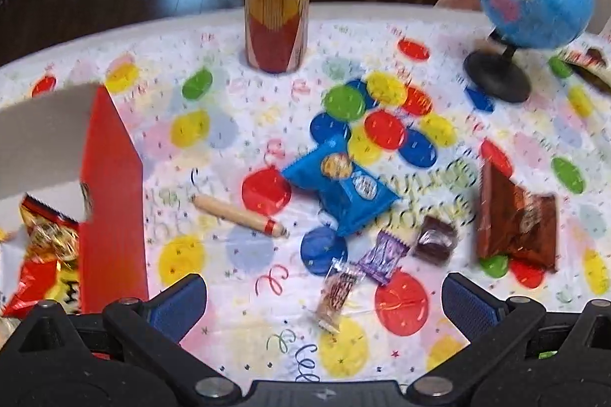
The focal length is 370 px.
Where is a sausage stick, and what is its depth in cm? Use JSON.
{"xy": [238, 216], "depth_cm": 29.6}
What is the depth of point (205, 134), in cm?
34.6
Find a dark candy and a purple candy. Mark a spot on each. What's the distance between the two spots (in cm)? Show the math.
Dark candy: pixel (434, 239), depth ≈ 28.2 cm
Purple candy: pixel (386, 255), depth ≈ 28.4 cm
Gap in the image plane ≈ 4.1 cm
Depth gap = 28.4 - 28.2 = 0.2 cm
Straight-line distance = √(gap in the image plane² + depth gap²) = √(4.1² + 0.2²) = 4.1 cm
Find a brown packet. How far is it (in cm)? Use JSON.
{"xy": [515, 221], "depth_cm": 27.2}
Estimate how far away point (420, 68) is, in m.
0.424
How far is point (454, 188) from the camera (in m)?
0.334
